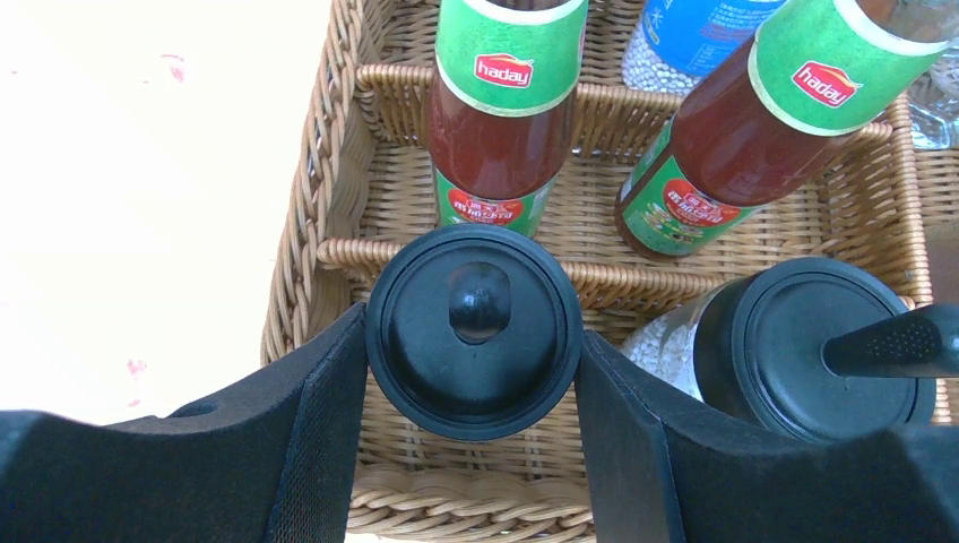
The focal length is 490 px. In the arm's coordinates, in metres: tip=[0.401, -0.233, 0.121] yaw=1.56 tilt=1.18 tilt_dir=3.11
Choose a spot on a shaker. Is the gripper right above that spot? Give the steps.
Shaker: pixel (801, 350)
Spot straight below the gripper: (485, 337)
Gap right in the image ≈ 0.090 m
Gap up in the image ≈ -0.004 m
Image right, in the arm's axes = (cos(yaw), sin(yaw)) = (cos(1.56), sin(1.56)) = (0.011, 1.000)
Image up, in the arm's axes = (-sin(yaw), cos(yaw)) = (-1.000, 0.011)
Move = gap right * image right + gap up * image up = 0.090 * (0.011, 1.000) + (-0.004) * (-1.000, 0.011) = (0.005, 0.090) m
Target = tip + move = (0.401, -0.233) + (0.005, 0.090) = (0.406, -0.143) m
Distance to move = sqrt(0.005^2 + 0.090^2) = 0.090 m
Lined up (within 0.02 m)? 0.090 >= 0.02, so no
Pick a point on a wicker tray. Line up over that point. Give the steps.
Wicker tray: pixel (441, 491)
Spot straight below the gripper: (485, 337)
Gap right in the image ≈ -0.014 m
Gap up in the image ≈ -0.050 m
Image right, in the arm's axes = (cos(yaw), sin(yaw)) = (cos(1.56), sin(1.56)) = (0.011, 1.000)
Image up, in the arm's axes = (-sin(yaw), cos(yaw)) = (-1.000, 0.011)
Move = gap right * image right + gap up * image up = -0.014 * (0.011, 1.000) + (-0.050) * (-1.000, 0.011) = (0.050, -0.015) m
Target = tip + move = (0.401, -0.233) + (0.050, -0.015) = (0.451, -0.248) m
Distance to move = sqrt(0.050^2 + (-0.015)^2) = 0.052 m
Already lined up (within 0.02 m)? 0.052 >= 0.02, so no
